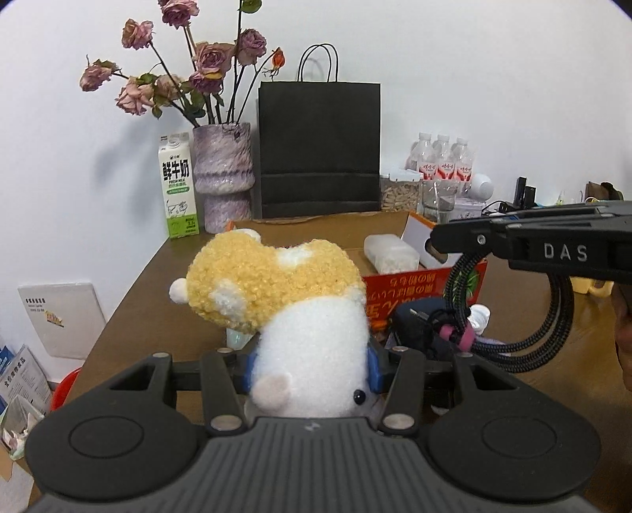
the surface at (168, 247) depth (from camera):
58.1 centimeters
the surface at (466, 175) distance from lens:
71.4 centimeters
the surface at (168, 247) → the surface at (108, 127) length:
40.2 centimeters
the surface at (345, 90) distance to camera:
54.0 centimeters
